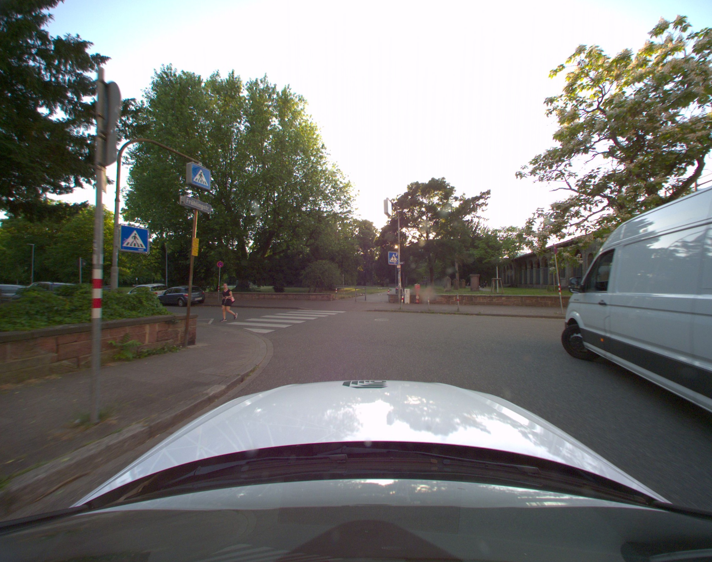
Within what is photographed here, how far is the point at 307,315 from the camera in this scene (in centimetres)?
1214

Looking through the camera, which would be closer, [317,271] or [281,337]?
[281,337]

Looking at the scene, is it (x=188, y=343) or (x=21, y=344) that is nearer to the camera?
(x=21, y=344)

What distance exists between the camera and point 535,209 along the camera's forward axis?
14.7 meters

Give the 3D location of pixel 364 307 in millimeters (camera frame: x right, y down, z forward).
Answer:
(217, 1630, 15535)

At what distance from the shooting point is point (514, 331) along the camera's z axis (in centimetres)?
771

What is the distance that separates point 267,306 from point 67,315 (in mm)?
13188

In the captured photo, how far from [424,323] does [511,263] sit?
56.9m

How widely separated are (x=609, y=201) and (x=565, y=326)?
11.8m

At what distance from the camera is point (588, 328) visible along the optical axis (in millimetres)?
4741

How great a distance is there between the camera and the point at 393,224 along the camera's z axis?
34.5 m

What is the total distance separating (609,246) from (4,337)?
9.05m

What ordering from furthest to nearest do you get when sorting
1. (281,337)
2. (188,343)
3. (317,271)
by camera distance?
(317,271) > (281,337) > (188,343)

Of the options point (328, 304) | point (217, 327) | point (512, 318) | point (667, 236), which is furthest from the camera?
point (328, 304)

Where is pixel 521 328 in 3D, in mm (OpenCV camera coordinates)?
(4978, 1502, 8261)

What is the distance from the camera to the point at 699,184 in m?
2.78

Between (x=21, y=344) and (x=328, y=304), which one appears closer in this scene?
(x=21, y=344)

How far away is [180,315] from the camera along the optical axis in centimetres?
596

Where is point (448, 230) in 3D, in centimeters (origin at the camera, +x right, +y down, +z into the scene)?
(1059, -582, 3215)

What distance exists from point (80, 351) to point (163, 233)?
1011 inches

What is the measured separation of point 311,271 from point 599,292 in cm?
1817

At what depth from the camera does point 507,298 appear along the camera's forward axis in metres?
15.5

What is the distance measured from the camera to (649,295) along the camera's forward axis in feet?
10.7
